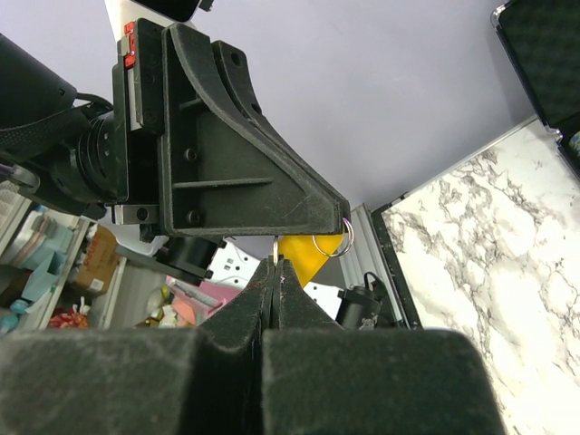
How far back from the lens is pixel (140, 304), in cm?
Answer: approximately 268.8 centimeters
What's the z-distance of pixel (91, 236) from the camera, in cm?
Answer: approximately 225.8 centimeters
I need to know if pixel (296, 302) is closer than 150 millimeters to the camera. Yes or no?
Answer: yes
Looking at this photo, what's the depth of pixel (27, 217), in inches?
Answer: approximately 79.4 inches
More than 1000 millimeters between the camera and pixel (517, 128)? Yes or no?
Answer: no
